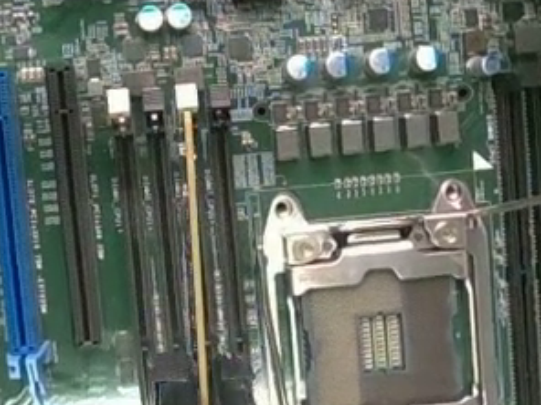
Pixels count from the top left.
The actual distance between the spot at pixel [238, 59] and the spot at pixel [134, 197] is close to 2.2 in.
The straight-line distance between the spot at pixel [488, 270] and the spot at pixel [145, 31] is 5.5 in.
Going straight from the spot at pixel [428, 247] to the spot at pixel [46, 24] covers 5.7 in.
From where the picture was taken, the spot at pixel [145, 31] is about 9.0 in away.
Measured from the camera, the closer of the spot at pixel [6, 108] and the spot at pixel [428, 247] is the spot at pixel [6, 108].
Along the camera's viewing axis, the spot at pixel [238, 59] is 9.2 in out.
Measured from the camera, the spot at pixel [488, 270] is 10.0 in away.
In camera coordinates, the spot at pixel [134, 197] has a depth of 9.1 in.
